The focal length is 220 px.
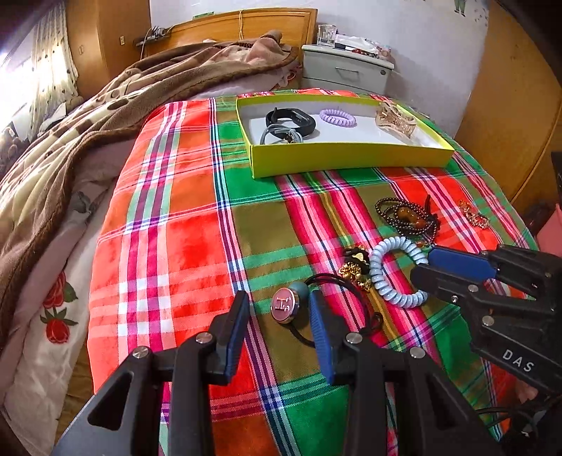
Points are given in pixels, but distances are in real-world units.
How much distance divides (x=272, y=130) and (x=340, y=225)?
138 millimetres

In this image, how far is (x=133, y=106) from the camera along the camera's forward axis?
33.7cm

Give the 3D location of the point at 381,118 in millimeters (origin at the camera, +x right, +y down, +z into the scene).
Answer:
(159, -188, 265)

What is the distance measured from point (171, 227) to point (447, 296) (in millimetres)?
197

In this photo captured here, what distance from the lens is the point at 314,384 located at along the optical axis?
0.319 ft

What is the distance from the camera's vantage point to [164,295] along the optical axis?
0.123 m

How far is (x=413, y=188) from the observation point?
193mm

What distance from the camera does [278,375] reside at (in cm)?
10.0

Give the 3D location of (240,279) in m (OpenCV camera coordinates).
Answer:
(-0.024, 0.024, 0.134)

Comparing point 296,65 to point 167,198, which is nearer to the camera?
point 167,198

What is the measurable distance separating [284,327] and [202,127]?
267 mm

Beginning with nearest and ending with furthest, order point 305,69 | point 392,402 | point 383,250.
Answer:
point 392,402 → point 383,250 → point 305,69

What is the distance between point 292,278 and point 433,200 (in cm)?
18.2

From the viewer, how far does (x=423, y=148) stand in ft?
0.633

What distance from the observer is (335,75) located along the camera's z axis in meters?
0.713

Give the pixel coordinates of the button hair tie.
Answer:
(285, 306)

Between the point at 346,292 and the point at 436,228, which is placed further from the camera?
the point at 436,228

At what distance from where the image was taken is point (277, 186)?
0.185m
